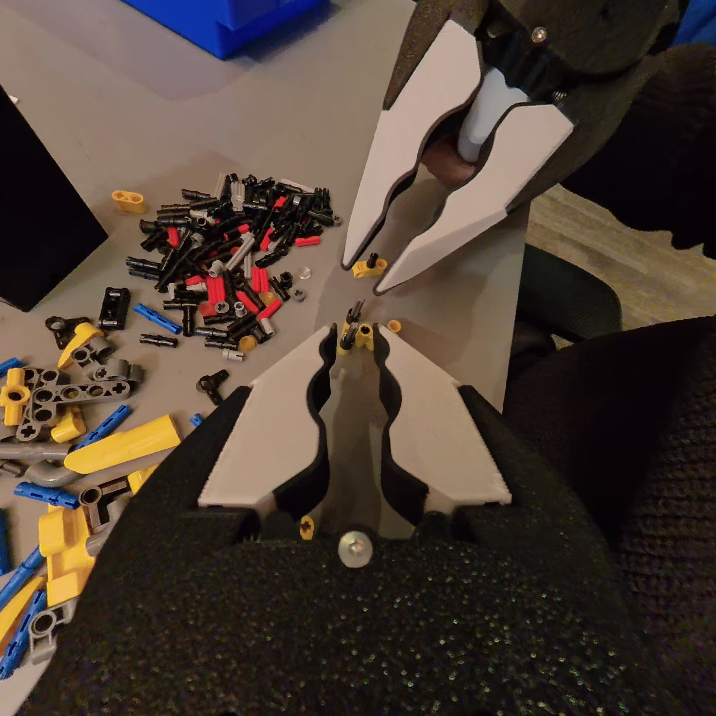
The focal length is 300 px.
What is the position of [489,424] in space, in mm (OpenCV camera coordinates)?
(36, 18, 82)

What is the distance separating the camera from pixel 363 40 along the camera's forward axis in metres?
0.303

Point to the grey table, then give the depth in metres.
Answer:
(271, 116), 0.234 metres

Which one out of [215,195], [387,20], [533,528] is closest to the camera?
[533,528]

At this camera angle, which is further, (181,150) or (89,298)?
(181,150)

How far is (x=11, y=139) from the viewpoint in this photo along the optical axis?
0.366 feet

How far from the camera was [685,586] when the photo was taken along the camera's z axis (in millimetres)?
105

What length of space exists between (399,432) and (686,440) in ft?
0.447

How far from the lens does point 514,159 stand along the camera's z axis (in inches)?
4.91

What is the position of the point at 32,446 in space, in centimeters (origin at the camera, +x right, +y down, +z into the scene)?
(-13.1, 3.6, 12.1)

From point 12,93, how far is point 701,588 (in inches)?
16.55

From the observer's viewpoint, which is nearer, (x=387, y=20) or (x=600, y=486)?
(x=600, y=486)

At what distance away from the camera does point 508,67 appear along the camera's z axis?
129 mm

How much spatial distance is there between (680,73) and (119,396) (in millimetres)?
345

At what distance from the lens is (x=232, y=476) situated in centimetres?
6.8

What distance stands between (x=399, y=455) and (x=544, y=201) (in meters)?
1.892

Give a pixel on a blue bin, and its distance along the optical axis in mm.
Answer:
(232, 23), 213 mm

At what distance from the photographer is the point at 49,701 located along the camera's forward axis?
0.130ft

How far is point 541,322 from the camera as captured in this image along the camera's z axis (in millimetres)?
318
